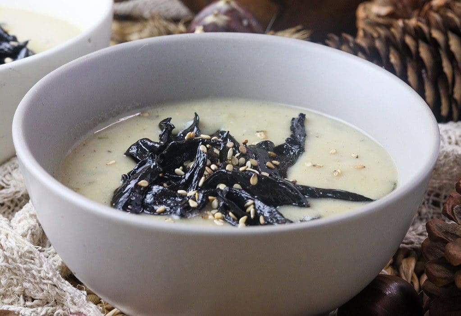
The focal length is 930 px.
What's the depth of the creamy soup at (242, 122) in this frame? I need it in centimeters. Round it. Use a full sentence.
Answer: The creamy soup at (242, 122) lies at roughly 37 cm from the camera.
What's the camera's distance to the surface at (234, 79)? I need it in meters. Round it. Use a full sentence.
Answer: The surface at (234, 79) is at a depth of 0.39 m.
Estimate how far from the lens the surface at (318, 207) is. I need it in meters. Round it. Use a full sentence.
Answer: The camera is separated from the surface at (318, 207) by 0.32 m.
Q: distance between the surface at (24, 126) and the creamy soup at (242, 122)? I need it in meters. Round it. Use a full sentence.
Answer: A string stretched from the surface at (24, 126) to the creamy soup at (242, 122) would measure 0.10 m.
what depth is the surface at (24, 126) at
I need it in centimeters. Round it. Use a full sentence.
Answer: The surface at (24, 126) is at a depth of 31 cm.
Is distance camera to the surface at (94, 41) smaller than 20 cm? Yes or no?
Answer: No
